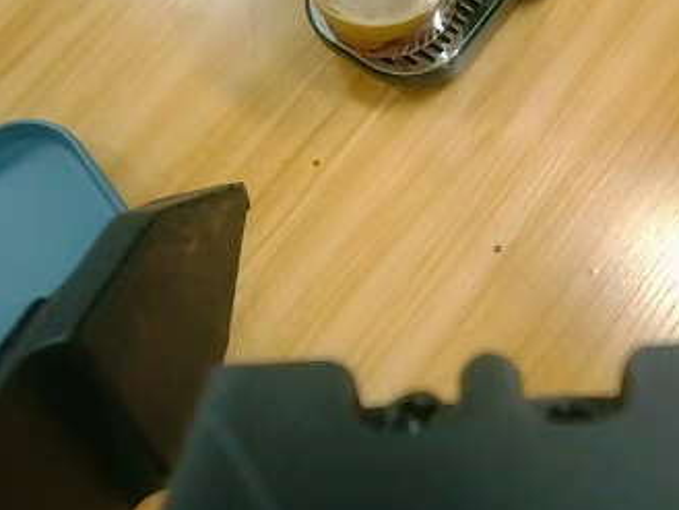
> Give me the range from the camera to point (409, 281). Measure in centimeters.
approximately 28.0 cm
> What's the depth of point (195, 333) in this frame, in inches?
approximately 4.1 in
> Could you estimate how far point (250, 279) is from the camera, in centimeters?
approximately 29.7 cm
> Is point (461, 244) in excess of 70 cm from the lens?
no
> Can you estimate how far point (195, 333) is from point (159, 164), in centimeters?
approximately 23.2 cm
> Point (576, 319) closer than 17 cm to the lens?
no
